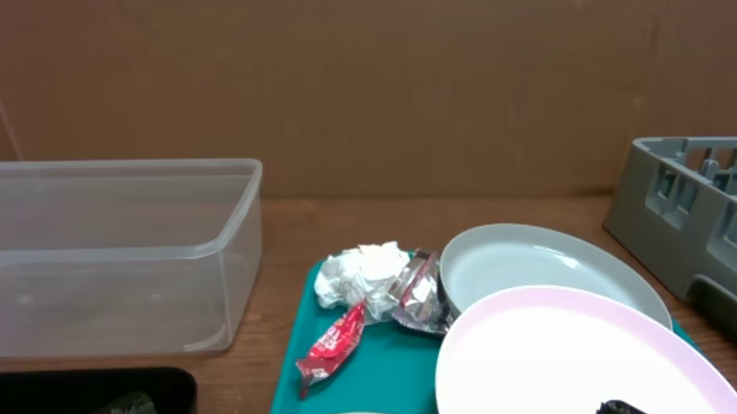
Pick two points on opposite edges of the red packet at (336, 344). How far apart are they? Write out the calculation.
Real size ≈ 6.6 cm
Endpoints: (300, 381), (363, 318)
Size in the image = sqrt((363 - 300)^2 + (381 - 318)^2) = 89 px
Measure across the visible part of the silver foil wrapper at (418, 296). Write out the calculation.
Real size ≈ 5.9 cm
Endpoints: (410, 262), (427, 332)
Size in the image = sqrt((427 - 410)^2 + (332 - 262)^2) = 72 px
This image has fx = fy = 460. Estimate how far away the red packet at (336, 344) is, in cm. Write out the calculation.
Distance = focal length * real size / size in the image = 460 * 6.6 / 89 = 34.1 cm
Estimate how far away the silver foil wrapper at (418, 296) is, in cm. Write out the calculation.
Distance = focal length * real size / size in the image = 460 * 5.9 / 72 = 37.7 cm
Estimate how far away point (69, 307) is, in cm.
32.0
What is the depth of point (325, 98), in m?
0.565
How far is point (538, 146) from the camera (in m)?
0.598
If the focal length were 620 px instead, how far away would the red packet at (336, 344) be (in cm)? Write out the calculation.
Distance = focal length * real size / size in the image = 620 * 6.6 / 89 = 46.0 cm
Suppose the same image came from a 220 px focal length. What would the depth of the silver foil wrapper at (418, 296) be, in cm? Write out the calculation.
Distance = focal length * real size / size in the image = 220 * 5.9 / 72 = 18.0 cm
